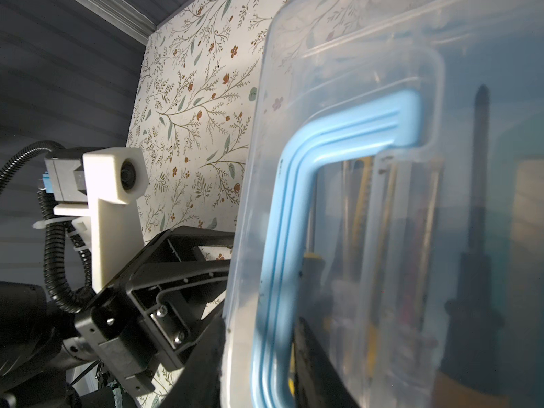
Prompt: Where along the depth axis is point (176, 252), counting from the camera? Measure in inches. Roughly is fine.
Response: 7 inches.

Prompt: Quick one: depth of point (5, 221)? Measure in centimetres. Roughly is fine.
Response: 48 centimetres.

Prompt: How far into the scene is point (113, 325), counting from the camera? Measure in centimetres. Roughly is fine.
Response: 13 centimetres.

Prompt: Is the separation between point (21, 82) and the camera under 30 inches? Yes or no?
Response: Yes.

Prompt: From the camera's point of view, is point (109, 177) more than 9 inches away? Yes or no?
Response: No.

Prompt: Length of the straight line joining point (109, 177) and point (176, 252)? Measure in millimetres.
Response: 76 millimetres.

